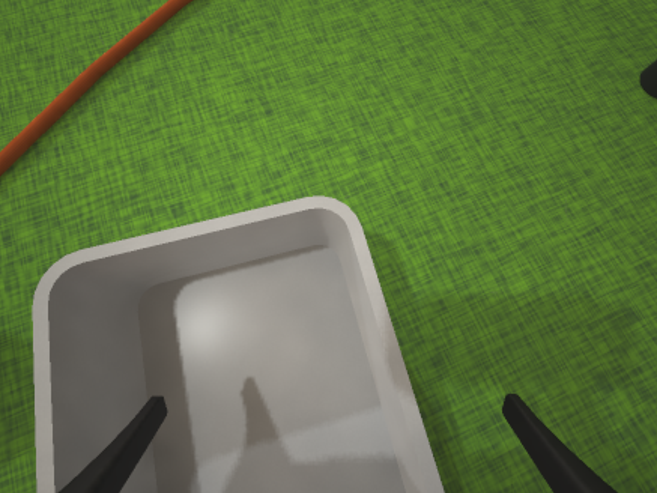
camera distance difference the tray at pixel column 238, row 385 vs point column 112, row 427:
2.4 cm
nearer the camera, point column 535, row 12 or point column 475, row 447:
Point column 475, row 447
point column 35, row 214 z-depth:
14.1 cm
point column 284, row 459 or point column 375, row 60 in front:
Point column 284, row 459
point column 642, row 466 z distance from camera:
11.8 cm
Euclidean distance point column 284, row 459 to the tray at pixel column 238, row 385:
3.4 cm
